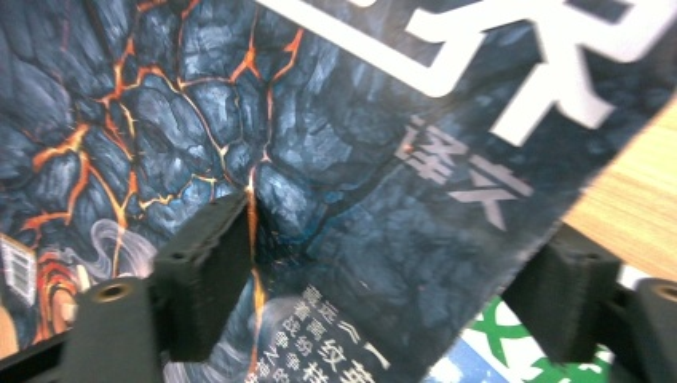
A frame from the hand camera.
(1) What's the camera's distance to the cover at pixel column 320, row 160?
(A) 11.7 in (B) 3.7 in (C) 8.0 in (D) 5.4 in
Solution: B
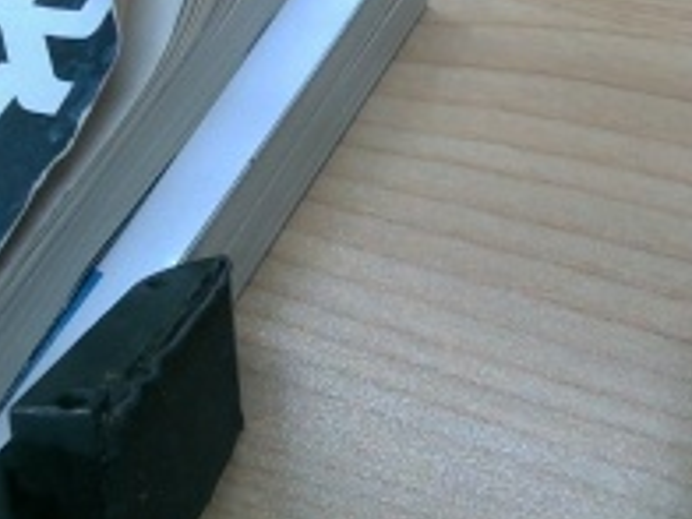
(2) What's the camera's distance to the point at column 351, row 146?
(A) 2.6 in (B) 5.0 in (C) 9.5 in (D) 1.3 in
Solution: B
